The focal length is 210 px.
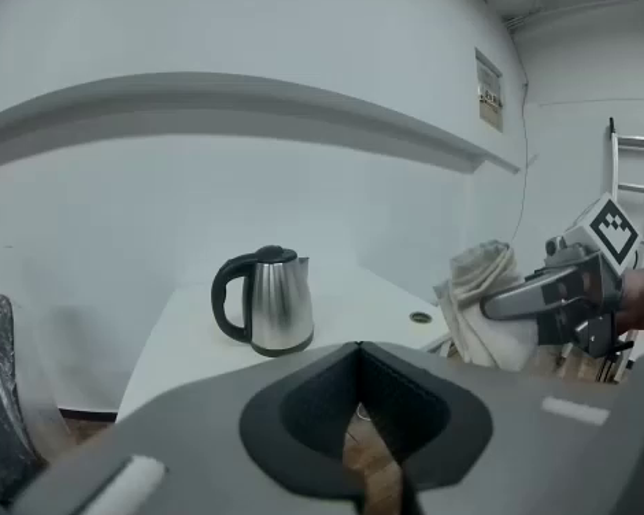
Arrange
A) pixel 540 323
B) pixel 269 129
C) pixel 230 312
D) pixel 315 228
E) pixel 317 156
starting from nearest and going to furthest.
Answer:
pixel 540 323, pixel 230 312, pixel 269 129, pixel 317 156, pixel 315 228

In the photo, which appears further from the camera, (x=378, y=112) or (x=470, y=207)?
(x=470, y=207)

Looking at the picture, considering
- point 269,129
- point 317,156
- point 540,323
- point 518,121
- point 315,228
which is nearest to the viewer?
point 540,323

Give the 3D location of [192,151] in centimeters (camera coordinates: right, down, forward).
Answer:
(-46.4, -35.7, 63.7)

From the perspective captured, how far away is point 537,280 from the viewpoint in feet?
0.409

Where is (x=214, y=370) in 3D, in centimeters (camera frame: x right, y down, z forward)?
(-21.8, 22.1, 37.4)

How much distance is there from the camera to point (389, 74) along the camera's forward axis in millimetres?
613

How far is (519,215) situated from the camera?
117.0 centimetres

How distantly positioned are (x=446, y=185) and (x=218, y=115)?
1.174 meters

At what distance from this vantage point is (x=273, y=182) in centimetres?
75.9

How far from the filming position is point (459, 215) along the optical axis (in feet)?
3.726

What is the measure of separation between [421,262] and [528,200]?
112.4 cm

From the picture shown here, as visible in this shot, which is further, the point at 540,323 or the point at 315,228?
the point at 315,228

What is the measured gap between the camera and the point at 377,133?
2.674 feet

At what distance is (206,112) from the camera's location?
0.607m

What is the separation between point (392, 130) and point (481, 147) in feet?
1.915

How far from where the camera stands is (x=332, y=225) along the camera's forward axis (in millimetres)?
887

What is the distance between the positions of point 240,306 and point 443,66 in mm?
1361

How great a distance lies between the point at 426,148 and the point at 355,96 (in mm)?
540

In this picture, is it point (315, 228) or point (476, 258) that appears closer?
point (476, 258)

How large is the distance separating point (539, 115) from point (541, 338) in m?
2.063

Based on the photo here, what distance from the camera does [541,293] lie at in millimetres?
118

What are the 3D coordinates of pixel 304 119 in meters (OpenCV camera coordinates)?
(-0.083, -0.528, 0.714)
